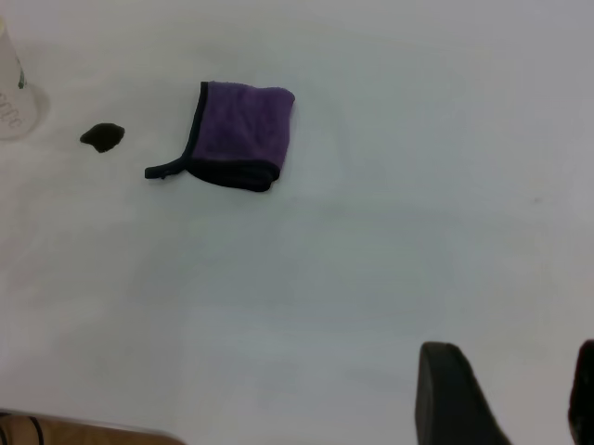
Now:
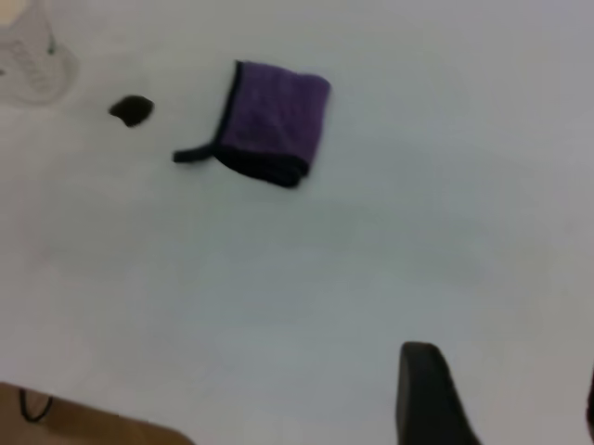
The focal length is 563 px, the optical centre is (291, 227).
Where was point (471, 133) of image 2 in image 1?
[432, 126]
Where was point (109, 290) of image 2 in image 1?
[90, 306]
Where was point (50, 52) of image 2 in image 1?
[20, 86]
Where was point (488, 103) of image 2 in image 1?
[444, 98]
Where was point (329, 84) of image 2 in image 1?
[292, 95]
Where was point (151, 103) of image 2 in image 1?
[122, 129]
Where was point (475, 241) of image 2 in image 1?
[448, 223]
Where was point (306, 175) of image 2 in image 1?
[278, 179]
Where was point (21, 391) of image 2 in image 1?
[7, 415]
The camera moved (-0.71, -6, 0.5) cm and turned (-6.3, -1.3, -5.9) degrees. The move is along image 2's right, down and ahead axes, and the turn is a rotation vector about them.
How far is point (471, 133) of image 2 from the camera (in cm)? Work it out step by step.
Match in image 1: (432, 126)
Lens distortion: small
With the camera's turn undone = (432, 126) rotated by (6.3, 1.3, 5.9) degrees = (463, 76)
Parallax in y = 76 - 133 = -57 px
Pixels from centre = 76 - 227 = -151 px
Depth = (focal length * move down - pixels from centre * move ahead) / parallax = (563 * (-6) - (-151) * 0.5) / (-57) = (-3378 - (-75.5)) / (-57) = -3302.5 / (-57) = 57.9 cm
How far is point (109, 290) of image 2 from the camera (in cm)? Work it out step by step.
Match in image 1: (90, 306)
Lens distortion: small
With the camera's turn undone = (90, 306) rotated by (6.3, 1.3, 5.9) degrees = (102, 223)
Parallax in y = 223 - 290 = -67 px
Pixels from centre = 223 - 227 = -4 px
Depth = (focal length * move down - pixels from centre * move ahead) / parallax = (563 * (-6) - (-4) * 0.5) / (-67) = (-3378 - (-2)) / (-67) = -3376 / (-67) = 50.4 cm
